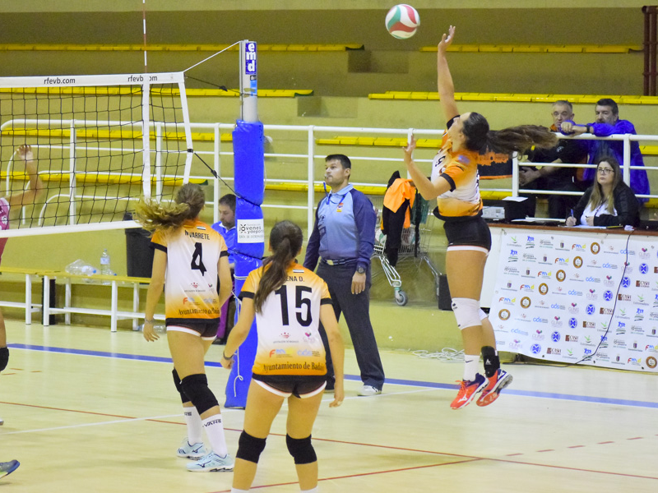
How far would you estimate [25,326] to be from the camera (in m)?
27.1

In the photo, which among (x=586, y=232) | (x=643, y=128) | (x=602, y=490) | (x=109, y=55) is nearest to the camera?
(x=602, y=490)

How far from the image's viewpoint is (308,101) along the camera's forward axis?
30280 mm

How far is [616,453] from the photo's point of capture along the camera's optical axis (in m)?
14.0

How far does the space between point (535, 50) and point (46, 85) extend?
15.5 metres

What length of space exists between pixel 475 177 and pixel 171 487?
10.5 feet

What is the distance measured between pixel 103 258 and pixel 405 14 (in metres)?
13.1

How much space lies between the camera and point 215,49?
34.1 m

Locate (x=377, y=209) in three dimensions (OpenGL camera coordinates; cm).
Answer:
(57, 44, -2597)

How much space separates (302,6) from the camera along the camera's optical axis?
30.9 m

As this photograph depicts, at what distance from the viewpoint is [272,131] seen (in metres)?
30.5

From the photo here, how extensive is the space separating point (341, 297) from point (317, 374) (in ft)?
26.8

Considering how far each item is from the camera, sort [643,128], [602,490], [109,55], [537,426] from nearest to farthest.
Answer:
[602,490] → [537,426] → [643,128] → [109,55]

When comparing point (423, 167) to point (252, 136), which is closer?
point (252, 136)

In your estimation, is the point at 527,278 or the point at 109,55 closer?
the point at 527,278

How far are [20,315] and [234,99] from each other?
4.12 meters

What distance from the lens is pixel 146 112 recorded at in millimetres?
15425

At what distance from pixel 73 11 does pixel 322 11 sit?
3845mm

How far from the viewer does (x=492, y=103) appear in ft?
85.8

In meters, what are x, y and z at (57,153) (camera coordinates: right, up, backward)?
(-3.81, 1.31, -30.67)

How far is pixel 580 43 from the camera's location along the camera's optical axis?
3053 cm

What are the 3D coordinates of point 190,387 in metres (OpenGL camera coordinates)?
(-0.81, -0.82, -12.78)
